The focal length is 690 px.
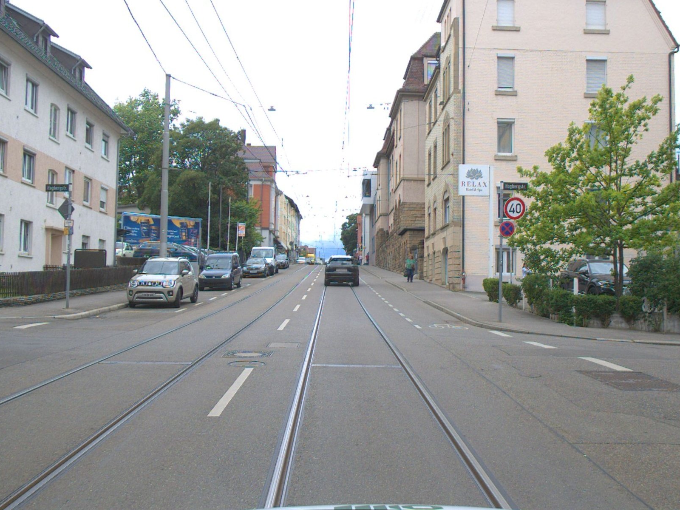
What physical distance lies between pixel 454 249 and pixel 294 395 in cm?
2760

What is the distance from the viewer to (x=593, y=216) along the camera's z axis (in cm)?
1864

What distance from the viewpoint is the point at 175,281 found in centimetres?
2211

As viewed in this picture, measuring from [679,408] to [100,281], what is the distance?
2285 centimetres

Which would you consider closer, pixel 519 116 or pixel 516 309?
pixel 516 309

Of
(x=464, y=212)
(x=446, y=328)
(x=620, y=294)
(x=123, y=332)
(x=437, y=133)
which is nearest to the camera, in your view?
(x=123, y=332)

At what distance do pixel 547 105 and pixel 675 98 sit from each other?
22.0 ft

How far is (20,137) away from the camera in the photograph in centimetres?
2815

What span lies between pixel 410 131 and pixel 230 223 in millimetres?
20957

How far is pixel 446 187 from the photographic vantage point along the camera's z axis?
37424 mm

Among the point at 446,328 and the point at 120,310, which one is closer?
the point at 446,328

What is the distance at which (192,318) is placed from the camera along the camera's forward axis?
59.9 ft

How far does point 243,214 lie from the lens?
70.1 metres

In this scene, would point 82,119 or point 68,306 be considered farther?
point 82,119

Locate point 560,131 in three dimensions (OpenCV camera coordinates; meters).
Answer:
(11.37, -6.08, 35.18)

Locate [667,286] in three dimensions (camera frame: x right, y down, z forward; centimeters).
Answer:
(851, 79, 1770)

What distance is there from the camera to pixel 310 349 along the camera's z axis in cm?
1167

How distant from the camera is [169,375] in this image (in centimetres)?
895

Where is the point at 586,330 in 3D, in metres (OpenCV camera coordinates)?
(6.05, 1.78, 16.77)

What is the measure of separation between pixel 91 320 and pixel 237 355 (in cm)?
849

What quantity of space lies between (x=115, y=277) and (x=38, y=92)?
343 inches

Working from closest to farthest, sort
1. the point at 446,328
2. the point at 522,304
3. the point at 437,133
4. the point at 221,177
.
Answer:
the point at 446,328 → the point at 522,304 → the point at 437,133 → the point at 221,177

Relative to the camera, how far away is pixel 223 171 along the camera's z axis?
72.6 metres
